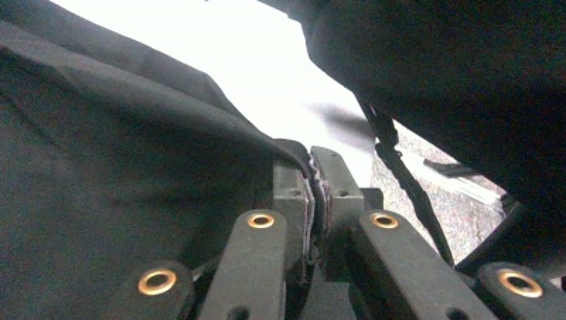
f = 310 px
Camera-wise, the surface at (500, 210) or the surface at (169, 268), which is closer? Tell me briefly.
It's the surface at (169, 268).
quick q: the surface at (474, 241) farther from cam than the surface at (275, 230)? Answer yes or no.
Yes
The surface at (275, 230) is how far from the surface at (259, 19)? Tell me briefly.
24.7 cm or so.
